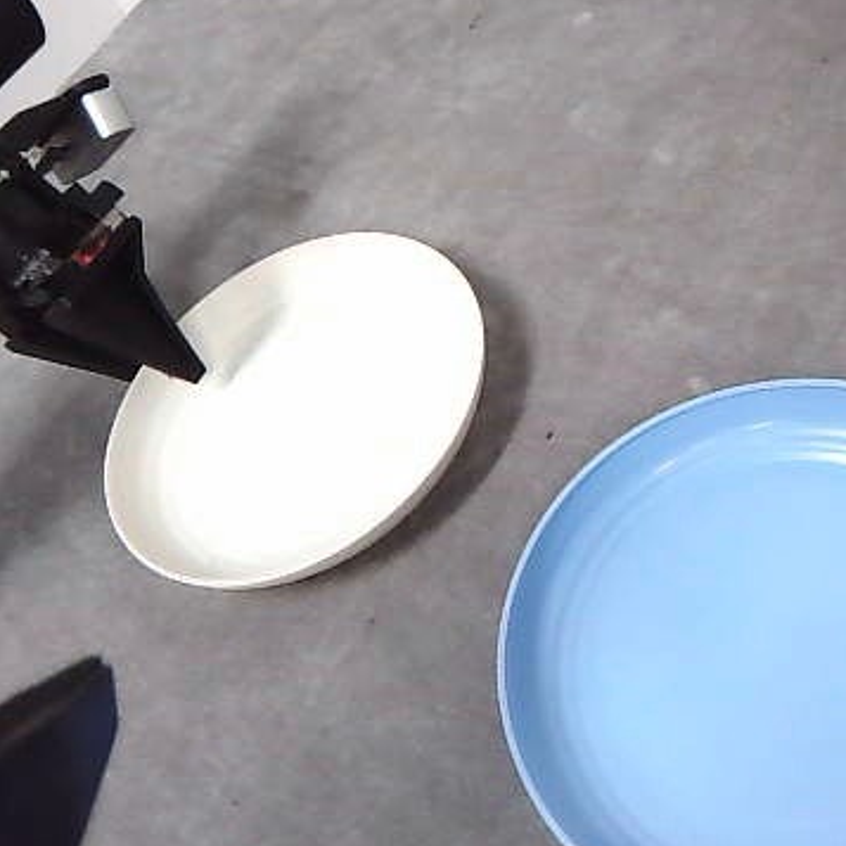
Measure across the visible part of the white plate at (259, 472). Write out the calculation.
Real span ≈ 19.4 cm
Edge pixels: (146, 562), (448, 261)
Apparent span = √((448 - 146)² + (562 - 261)²) = 426 px
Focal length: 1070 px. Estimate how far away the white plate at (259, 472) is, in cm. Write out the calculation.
Depth = focal length × real span / apparent span = 1070 × 19.4 / 426 = 48.7 cm
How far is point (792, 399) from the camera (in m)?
0.403
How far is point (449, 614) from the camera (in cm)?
43.4
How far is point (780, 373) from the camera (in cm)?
44.0
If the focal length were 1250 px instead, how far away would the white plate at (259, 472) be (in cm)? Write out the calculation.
Depth = focal length × real span / apparent span = 1250 × 19.4 / 426 = 56.9 cm
